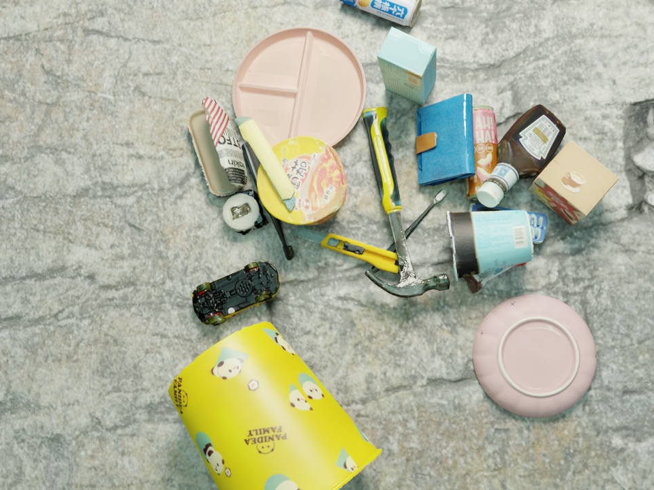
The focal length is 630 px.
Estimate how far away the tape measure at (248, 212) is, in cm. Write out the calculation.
Opposite edges: (232, 195), (253, 229)
Physical size across the line of sight ≈ 6.7 cm
Apparent size = √((253 − 232)² + (229 − 195)²) = 40 px
Distance = focal length × physical size / apparent size = 630 × 6.7 / 40 = 105.5 cm
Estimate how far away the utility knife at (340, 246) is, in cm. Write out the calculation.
Opposite edges: (292, 232), (398, 264)
Physical size across the line of sight ≈ 18.1 cm
Apparent size = √((398 − 292)² + (264 − 232)²) = 111 px
Distance = focal length × physical size / apparent size = 630 × 18.1 / 111 = 102.7 cm
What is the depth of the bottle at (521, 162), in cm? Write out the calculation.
Opposite edges: (555, 115), (480, 203)
Physical size across the line of sight ≈ 18.0 cm
Apparent size = √((555 − 480)² + (203 − 115)²) = 116 px
Distance = focal length × physical size / apparent size = 630 × 18.0 / 116 = 97.8 cm
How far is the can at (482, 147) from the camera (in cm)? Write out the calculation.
Opposite edges: (482, 106), (475, 200)
Physical size across the line of sight ≈ 15.3 cm
Apparent size = √((482 − 475)² + (200 − 106)²) = 94 px
Distance = focal length × physical size / apparent size = 630 × 15.3 / 94 = 102.5 cm
